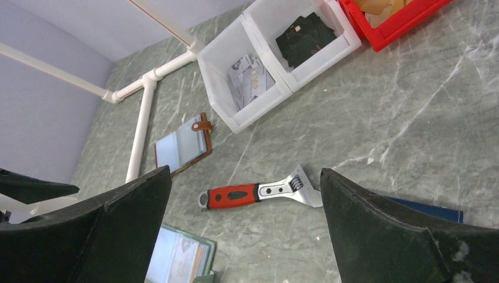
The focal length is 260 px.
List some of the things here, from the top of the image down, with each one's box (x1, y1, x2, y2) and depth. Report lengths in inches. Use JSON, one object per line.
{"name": "red plastic bin", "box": [338, 0, 452, 52], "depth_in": 12.8}
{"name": "white plastic bin", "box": [243, 0, 361, 92], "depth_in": 18.8}
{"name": "white pipe frame", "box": [0, 0, 205, 183], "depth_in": 27.3}
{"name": "white plastic bin", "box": [198, 15, 292, 133], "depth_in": 20.1}
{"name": "white card", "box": [239, 66, 267, 107], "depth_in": 18.9}
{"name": "white card", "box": [167, 235, 199, 283], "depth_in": 17.3}

